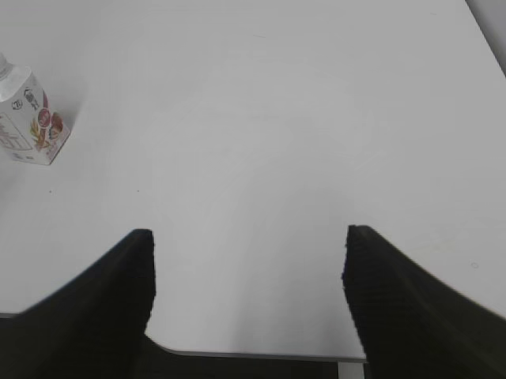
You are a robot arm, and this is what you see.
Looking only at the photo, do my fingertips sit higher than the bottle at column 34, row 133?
No.
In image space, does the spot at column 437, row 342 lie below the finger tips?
Yes.
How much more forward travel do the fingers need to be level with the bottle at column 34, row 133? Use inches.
11.7 inches.
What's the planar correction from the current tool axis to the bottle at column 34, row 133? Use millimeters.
Left: 221 millimeters, then down: 56 millimeters.
